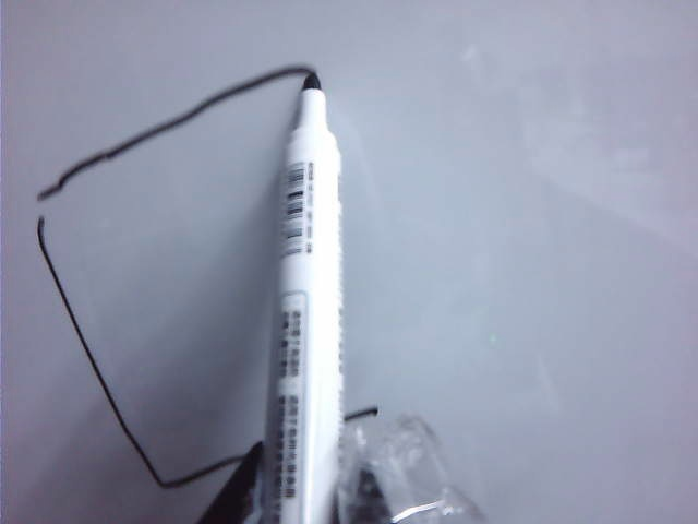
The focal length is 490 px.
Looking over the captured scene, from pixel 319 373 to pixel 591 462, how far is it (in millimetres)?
130

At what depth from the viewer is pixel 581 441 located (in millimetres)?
173

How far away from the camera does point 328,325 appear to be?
0.100 m

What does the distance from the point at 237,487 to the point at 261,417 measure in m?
0.101

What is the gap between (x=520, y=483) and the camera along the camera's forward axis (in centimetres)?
17.8

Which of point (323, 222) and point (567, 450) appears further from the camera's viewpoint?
point (567, 450)

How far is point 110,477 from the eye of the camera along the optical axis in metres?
0.193

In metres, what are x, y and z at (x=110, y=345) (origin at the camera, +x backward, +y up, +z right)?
(-0.181, -0.031, -0.089)

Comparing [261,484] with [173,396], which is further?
[173,396]

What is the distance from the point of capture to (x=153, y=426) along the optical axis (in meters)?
0.187

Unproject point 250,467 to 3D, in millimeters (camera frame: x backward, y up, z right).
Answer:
(-88, -37, -19)

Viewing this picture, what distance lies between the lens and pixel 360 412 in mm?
178

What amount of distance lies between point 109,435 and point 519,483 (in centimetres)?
15.3

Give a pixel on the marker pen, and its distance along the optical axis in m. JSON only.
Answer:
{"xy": [307, 306], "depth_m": 0.099}

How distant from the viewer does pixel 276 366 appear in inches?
3.81

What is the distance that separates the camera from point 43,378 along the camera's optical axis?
0.609 ft

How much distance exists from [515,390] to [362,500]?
0.337ft

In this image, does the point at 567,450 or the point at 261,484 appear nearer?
the point at 261,484
